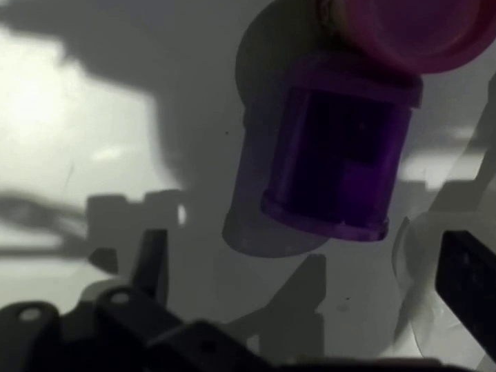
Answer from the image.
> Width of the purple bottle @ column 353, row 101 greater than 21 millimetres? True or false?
true
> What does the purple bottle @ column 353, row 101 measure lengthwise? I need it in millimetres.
about 58 millimetres
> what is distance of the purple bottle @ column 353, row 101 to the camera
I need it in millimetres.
about 161 millimetres
